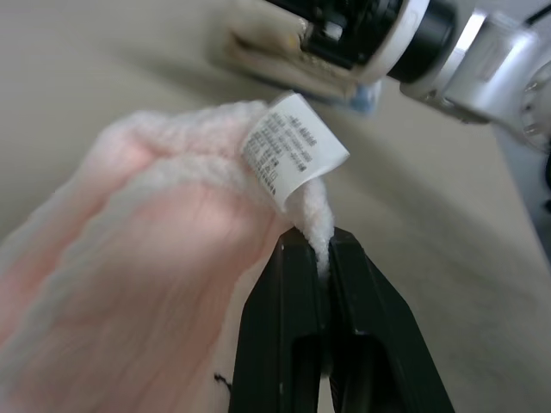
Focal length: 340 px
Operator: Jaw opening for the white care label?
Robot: About 0.024m, judging by the image.
